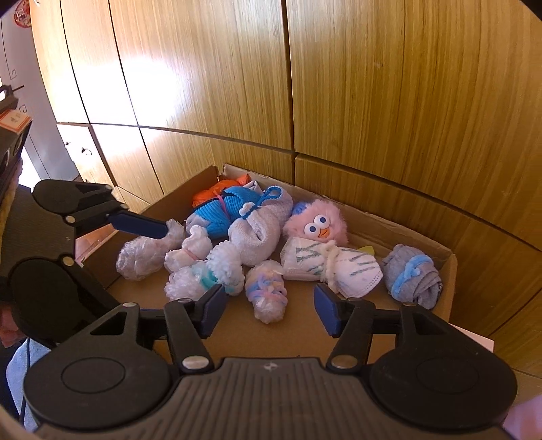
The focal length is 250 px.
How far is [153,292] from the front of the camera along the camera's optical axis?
209 millimetres

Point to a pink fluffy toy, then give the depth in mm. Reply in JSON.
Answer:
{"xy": [320, 225], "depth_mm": 215}

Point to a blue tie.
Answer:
(412, 274)

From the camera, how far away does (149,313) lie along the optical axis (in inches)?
2.97

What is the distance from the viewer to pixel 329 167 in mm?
220

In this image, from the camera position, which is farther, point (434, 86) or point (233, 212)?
point (233, 212)

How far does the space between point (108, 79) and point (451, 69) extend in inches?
19.94

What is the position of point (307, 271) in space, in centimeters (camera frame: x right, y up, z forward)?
(3.2, -3.6, 19.6)

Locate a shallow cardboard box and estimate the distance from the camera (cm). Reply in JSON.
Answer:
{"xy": [451, 267], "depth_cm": 16.7}

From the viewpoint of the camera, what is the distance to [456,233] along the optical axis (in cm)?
17.4

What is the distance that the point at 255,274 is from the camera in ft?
0.659

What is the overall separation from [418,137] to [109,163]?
0.702 metres

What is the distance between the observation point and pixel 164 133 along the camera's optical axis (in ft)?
1.111

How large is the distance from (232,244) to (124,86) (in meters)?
0.350

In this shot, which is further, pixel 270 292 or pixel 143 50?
pixel 143 50

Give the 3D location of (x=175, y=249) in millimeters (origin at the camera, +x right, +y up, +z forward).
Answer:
(-84, -21, 214)

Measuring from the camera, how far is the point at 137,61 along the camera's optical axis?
26.4cm

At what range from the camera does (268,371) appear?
52mm

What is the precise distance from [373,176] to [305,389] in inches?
7.62
